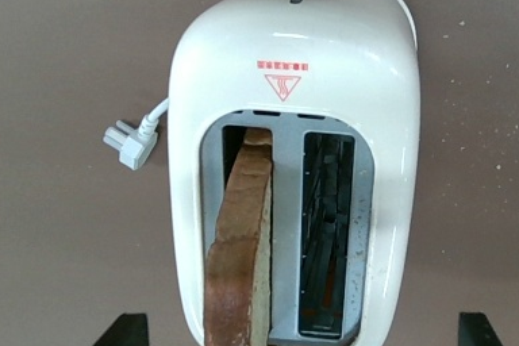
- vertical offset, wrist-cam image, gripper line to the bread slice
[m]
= up: 0.003
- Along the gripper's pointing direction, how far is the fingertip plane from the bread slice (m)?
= 0.055
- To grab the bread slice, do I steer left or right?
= left
